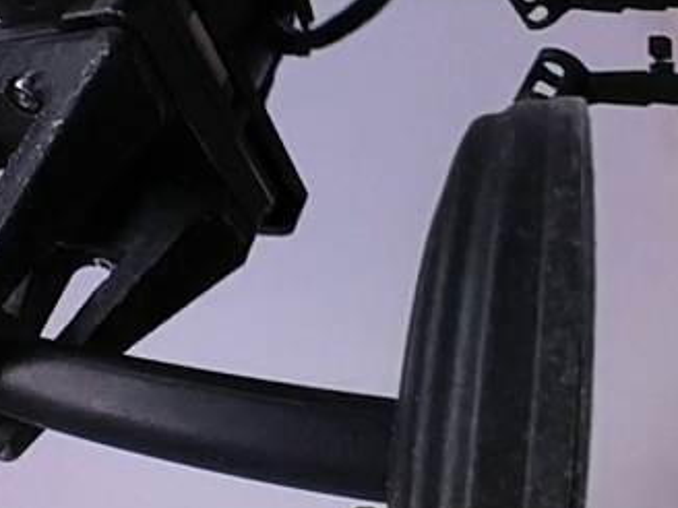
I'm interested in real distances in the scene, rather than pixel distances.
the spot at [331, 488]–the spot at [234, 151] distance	3.4 in
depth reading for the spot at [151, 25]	5.5 in
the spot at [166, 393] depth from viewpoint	4.6 in
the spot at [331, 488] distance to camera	4.4 in
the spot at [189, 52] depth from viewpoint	6.0 in
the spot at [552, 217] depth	2.6 in
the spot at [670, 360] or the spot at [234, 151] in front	the spot at [234, 151]
